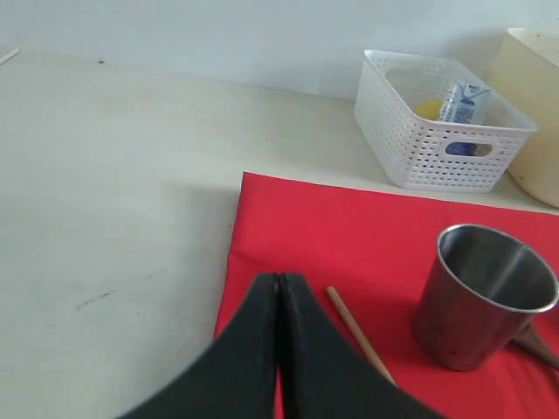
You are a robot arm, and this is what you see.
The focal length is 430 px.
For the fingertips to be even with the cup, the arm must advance 0.17 m.
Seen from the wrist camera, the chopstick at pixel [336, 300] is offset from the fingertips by 0.04 m to the right.
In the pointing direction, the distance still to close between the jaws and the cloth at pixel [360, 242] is 0.25 m.
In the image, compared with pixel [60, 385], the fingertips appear higher.
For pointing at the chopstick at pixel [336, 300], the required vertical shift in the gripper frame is down.
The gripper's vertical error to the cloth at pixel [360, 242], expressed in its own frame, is 0.11 m down.
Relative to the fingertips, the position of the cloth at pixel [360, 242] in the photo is higher.
